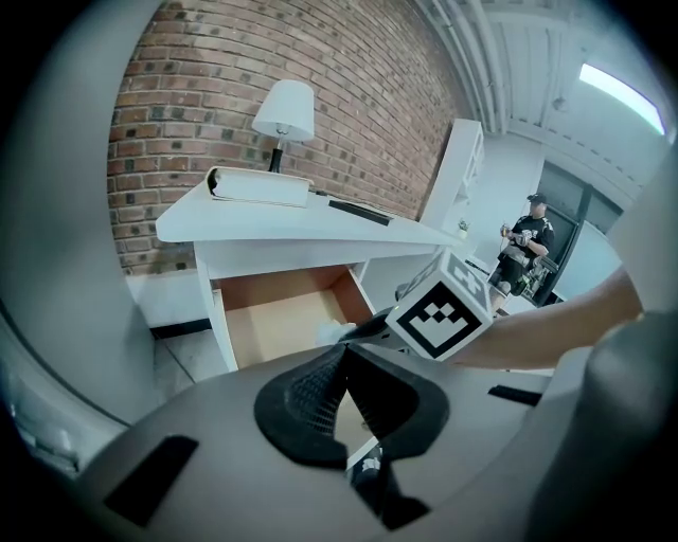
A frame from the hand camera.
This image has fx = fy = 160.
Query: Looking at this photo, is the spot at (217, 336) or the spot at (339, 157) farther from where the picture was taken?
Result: The spot at (339, 157)
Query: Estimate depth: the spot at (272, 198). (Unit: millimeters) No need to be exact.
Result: Approx. 221 millimetres
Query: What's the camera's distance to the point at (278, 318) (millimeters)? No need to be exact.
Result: Approx. 329 millimetres
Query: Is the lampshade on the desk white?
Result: Yes, it is white.
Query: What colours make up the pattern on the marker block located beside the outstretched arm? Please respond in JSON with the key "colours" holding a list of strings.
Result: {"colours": ["black", "white"]}
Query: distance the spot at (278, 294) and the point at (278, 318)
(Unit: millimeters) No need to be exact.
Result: Approx. 52 millimetres
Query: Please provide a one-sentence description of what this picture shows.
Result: A wide-angle view from a gripper with black jaws shows a white desk with an open compartment against a brick wall, while a person in dark clothing stands in the background.
